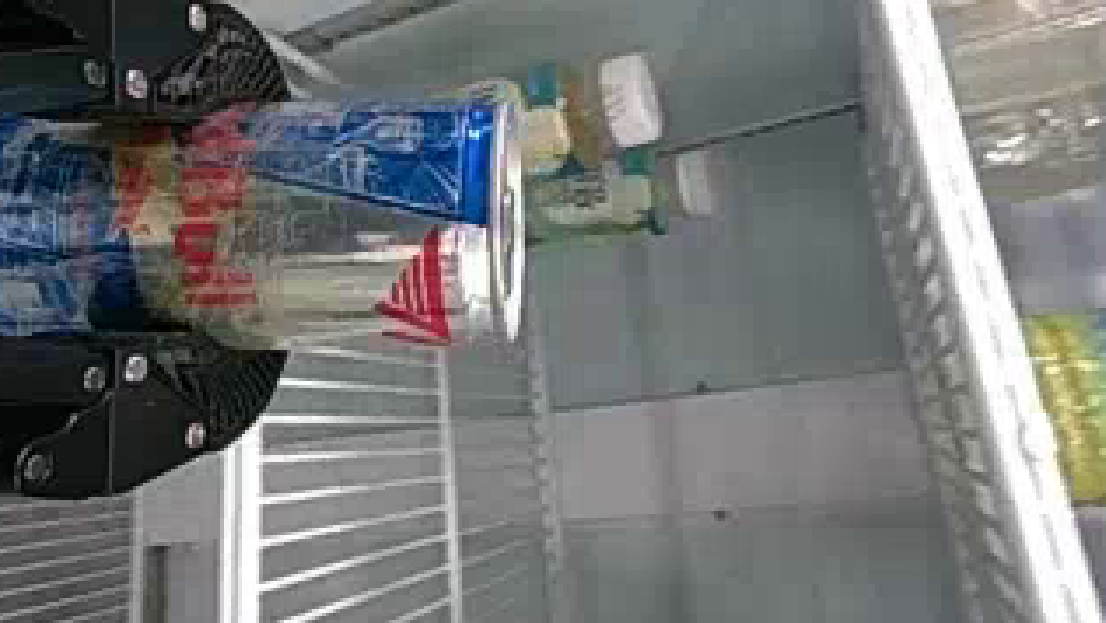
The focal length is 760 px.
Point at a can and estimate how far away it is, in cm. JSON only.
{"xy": [306, 222], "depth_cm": 14.6}
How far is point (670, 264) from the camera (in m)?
0.607
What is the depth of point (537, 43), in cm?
43.5
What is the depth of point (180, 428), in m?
0.143
